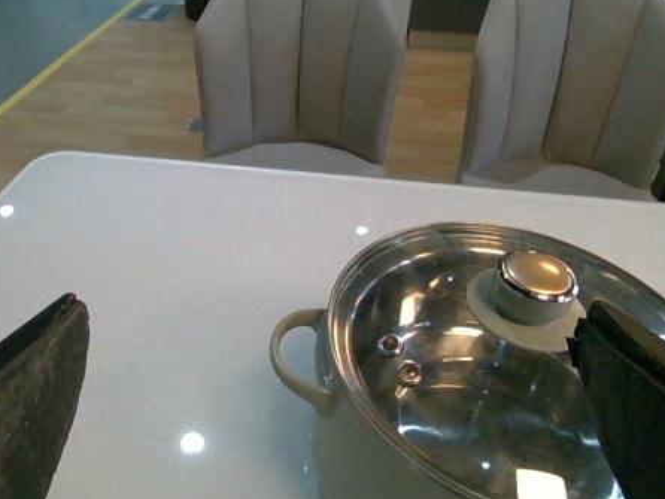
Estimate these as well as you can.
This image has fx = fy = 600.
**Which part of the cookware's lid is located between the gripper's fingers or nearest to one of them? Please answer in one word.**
Knob

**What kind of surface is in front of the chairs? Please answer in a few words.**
A glossy white tabletop

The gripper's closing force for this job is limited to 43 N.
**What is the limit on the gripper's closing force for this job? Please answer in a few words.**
43 N

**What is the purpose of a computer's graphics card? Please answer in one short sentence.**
A graphics card processes and renders images for output to a display.

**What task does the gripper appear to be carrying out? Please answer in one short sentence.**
The gripper appears to be reaching for the lid of a pot.

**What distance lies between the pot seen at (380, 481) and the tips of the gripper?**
About 270 mm

